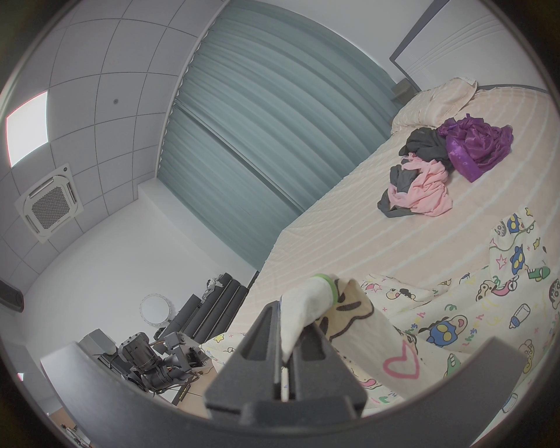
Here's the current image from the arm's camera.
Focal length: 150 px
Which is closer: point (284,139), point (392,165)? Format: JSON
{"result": "point (392,165)"}
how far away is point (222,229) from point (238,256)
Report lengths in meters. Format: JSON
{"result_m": 0.62}
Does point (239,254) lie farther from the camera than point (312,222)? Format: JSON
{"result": true}
